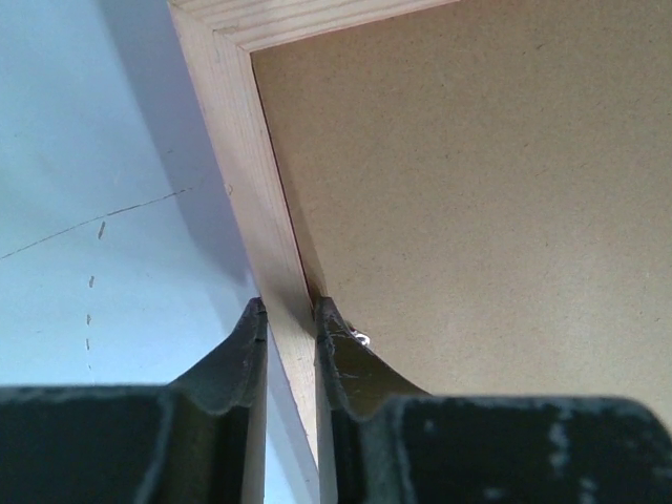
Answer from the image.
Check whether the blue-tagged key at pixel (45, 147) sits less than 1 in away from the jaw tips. I don't see the blue-tagged key anywhere in the frame.
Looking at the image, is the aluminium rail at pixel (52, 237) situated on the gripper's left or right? No aluminium rail in view, so I can't say.
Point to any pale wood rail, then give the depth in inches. (235, 138), 4.9 in
